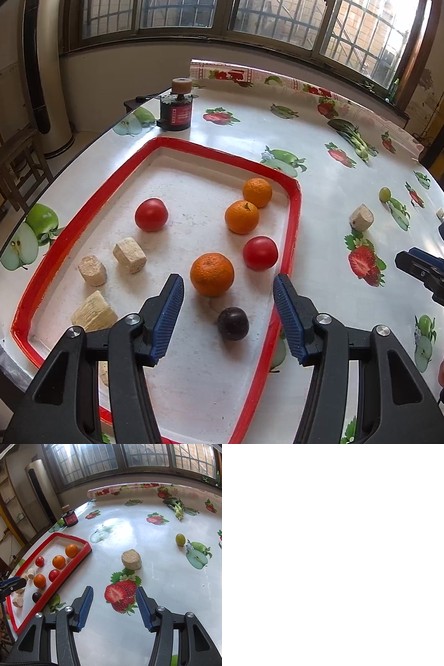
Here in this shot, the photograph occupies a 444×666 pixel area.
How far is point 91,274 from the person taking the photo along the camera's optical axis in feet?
0.495

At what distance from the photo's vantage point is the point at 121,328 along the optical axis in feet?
0.225

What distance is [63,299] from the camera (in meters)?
0.146

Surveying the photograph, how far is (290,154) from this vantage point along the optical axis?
0.345 metres

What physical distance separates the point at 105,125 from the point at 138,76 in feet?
1.989

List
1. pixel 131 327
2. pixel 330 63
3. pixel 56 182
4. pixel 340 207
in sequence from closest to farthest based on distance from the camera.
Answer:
pixel 131 327
pixel 56 182
pixel 340 207
pixel 330 63

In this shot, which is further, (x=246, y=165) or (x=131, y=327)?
(x=246, y=165)

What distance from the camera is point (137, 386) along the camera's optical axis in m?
0.044

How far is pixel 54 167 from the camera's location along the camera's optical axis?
1.287 m

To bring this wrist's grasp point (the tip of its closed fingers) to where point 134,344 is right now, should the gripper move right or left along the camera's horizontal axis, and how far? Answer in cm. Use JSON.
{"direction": "left", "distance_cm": 3.7}

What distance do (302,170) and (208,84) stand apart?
383mm

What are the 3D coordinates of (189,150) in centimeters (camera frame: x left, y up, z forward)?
(4.4, 9.7, 27.2)

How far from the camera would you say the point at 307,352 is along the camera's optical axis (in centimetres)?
6.2

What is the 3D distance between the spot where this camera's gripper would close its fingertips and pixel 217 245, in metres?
0.081

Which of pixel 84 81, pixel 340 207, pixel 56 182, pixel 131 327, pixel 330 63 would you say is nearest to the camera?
pixel 131 327

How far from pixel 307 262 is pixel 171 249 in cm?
14.5

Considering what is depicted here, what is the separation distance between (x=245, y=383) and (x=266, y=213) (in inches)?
7.30

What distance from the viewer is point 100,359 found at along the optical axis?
0.204 ft

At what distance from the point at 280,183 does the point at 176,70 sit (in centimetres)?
135.3

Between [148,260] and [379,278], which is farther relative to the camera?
[379,278]

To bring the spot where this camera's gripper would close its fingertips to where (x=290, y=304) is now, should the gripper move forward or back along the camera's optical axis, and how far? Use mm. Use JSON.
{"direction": "back", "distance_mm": 42}

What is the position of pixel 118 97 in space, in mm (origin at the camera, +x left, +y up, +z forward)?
(831, 993, 1320)

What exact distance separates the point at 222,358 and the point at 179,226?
5.34 inches

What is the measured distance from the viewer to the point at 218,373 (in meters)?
0.136

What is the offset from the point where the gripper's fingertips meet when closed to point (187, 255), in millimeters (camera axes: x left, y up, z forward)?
(36, 4, 69)

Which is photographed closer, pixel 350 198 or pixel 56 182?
pixel 56 182

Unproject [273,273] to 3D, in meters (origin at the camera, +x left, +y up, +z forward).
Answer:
(-0.050, -0.051, 0.200)
